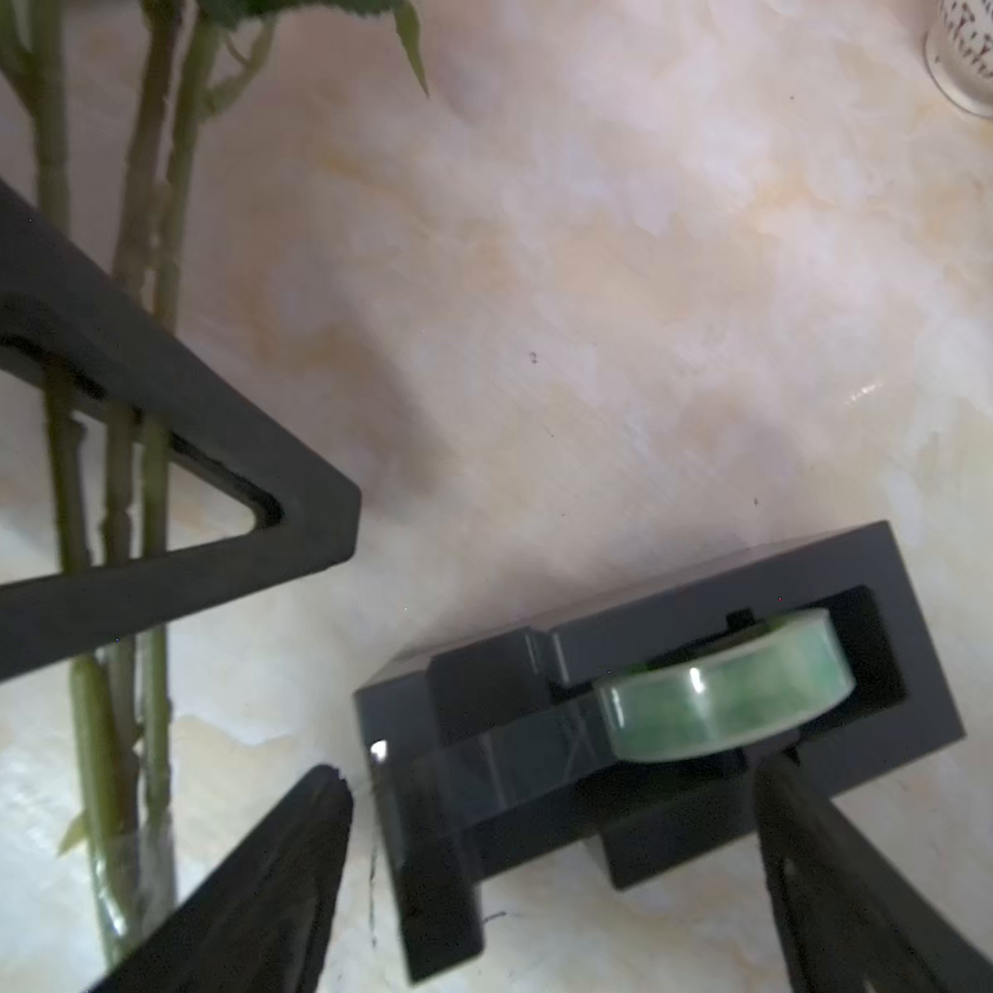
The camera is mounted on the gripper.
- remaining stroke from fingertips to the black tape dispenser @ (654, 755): 0.6 cm
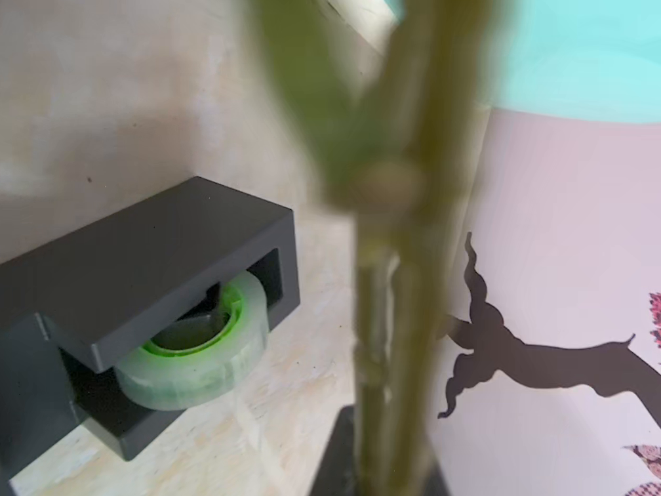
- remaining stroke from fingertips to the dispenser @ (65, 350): 3.0 cm
